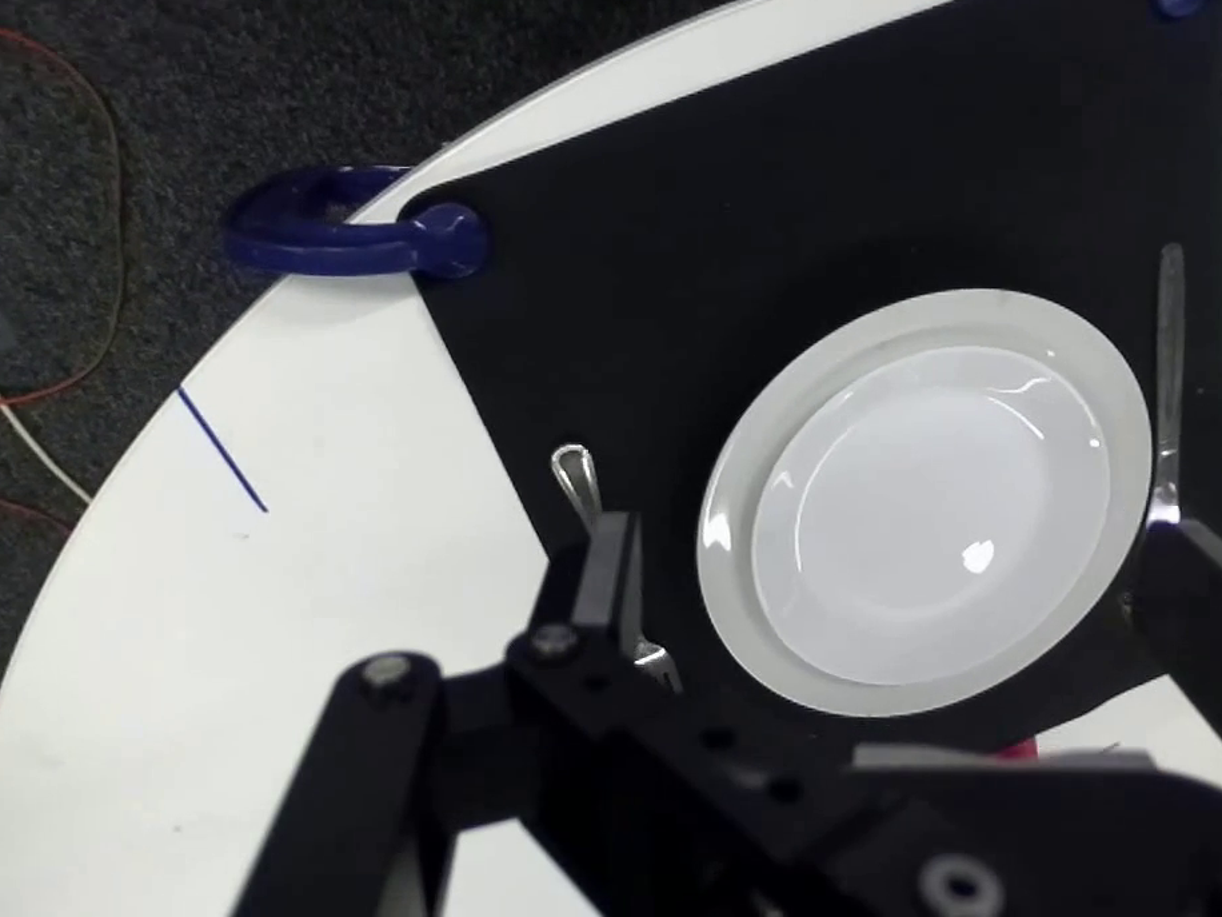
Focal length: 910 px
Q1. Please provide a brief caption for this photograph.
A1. Place setting on a white table

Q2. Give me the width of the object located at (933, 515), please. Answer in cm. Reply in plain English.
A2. 23.7 centimeters, roughly.

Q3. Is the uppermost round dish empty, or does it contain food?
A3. The uppermost dish is empty.

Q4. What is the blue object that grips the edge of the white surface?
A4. It is a blue plastic clamp.

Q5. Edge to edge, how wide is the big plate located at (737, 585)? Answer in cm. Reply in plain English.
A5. It measures about 23.8 centimeters.

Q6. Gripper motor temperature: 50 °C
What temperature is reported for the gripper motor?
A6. 50 °C

